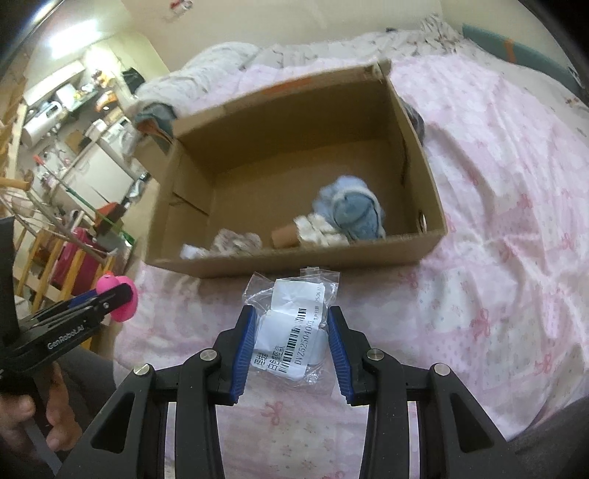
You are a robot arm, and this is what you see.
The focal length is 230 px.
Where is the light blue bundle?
Inside the open cardboard box

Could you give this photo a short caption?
Gripper over a clear packet

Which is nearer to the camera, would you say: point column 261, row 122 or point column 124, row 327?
point column 261, row 122

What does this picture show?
A gripper with blue-lined fingers reaches toward a clear plastic packet with a barcode label, in front of an open cardboard box of small items on a pale pink patterned cloth, with a cluttered room behind.

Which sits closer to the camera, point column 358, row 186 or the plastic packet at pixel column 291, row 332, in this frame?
the plastic packet at pixel column 291, row 332

